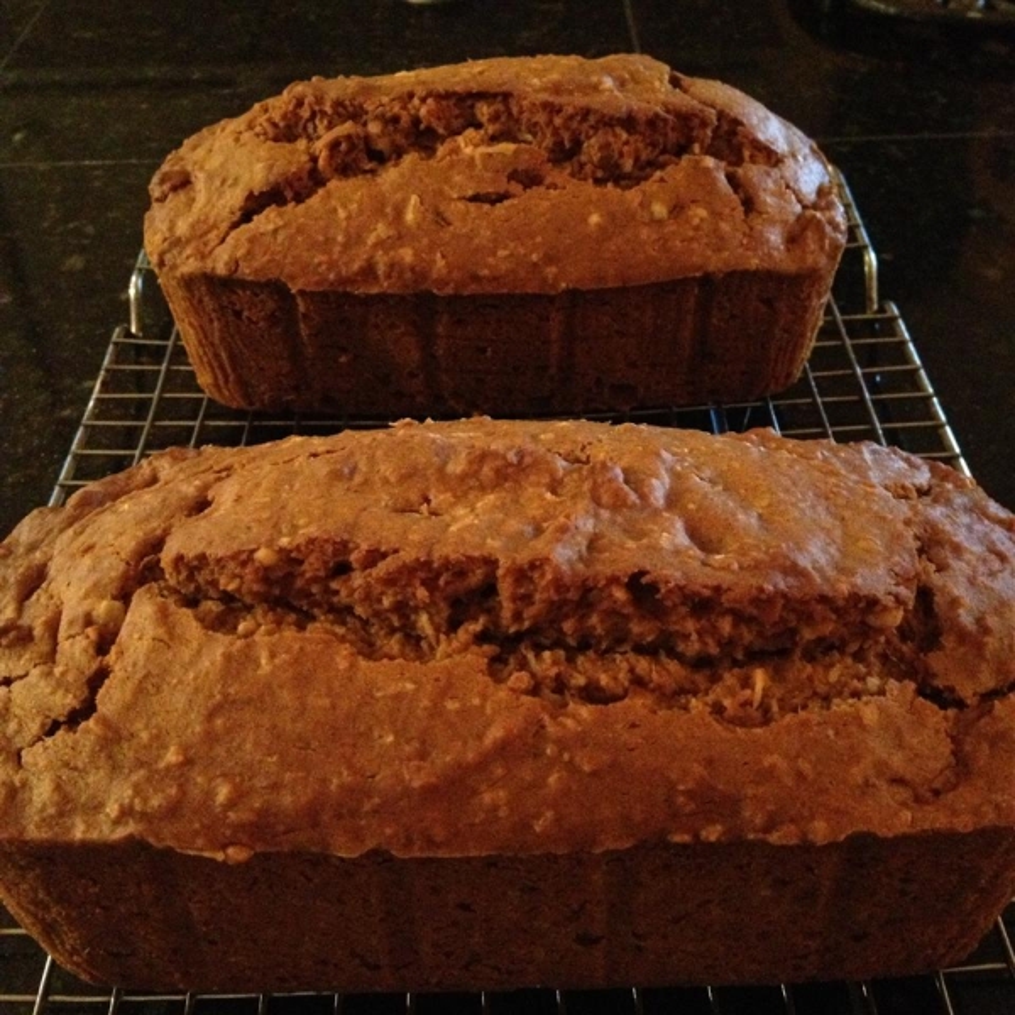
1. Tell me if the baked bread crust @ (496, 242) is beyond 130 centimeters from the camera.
no
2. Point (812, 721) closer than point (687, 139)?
yes
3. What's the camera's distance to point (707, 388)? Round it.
54 centimeters
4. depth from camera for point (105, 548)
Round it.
42 centimeters
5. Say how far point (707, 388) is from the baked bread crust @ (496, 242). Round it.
9 centimeters
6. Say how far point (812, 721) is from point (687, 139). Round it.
22 centimeters
